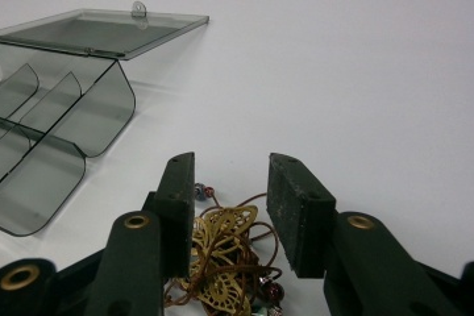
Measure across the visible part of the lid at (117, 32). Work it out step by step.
Actual size ≈ 16.4 cm
Endpoints: (20, 44), (204, 22)
Size in pixels = √((204 − 20)² + (44 − 22)²) = 185 px
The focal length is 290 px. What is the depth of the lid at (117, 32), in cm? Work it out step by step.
Distance from the camera = focal length × actual size ÷ size in pixels = 290 × 16.4 ÷ 185 = 25.7 cm
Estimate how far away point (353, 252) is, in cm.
5.9
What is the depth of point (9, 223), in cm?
15.4
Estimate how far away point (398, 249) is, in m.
0.060
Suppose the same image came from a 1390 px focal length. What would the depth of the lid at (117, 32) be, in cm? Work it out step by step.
Distance from the camera = focal length × actual size ÷ size in pixels = 1390 × 16.4 ÷ 185 = 123.2 cm
